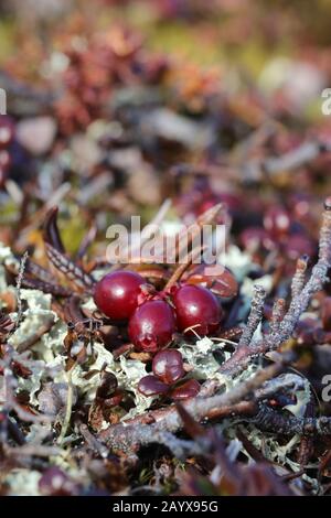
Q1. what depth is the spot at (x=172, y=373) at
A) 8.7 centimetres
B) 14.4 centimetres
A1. B

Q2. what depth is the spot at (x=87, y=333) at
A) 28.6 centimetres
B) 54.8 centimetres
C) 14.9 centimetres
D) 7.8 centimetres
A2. C

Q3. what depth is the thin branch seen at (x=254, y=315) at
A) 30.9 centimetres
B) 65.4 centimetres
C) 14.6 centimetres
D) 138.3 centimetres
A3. C

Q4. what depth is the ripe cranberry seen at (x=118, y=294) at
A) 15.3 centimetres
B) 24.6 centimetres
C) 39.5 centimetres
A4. A

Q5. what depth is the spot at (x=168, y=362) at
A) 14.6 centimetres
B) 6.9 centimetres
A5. A

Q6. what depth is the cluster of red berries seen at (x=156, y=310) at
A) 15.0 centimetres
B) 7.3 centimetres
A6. A

